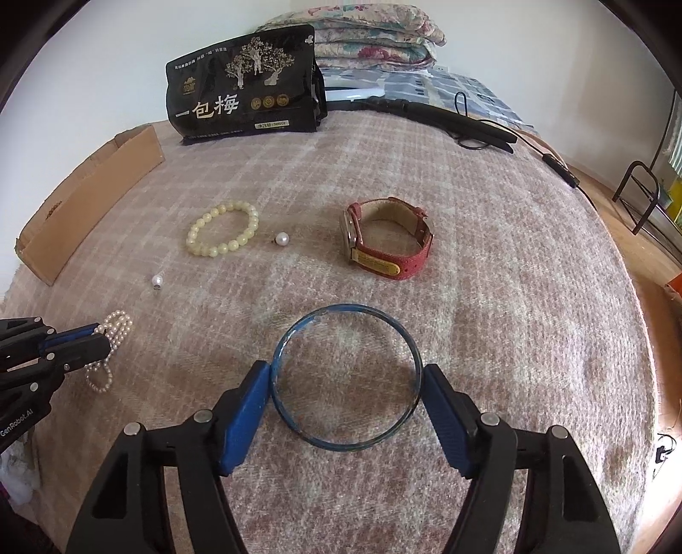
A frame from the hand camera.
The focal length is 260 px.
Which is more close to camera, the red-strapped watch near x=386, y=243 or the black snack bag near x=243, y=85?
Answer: The red-strapped watch.
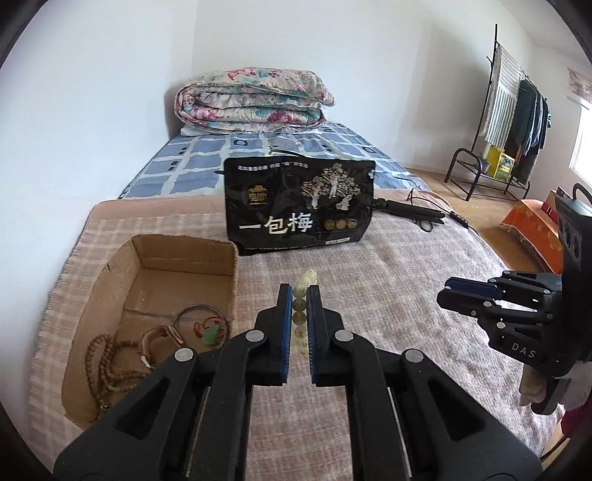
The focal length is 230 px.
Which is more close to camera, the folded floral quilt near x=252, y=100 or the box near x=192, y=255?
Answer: The box.
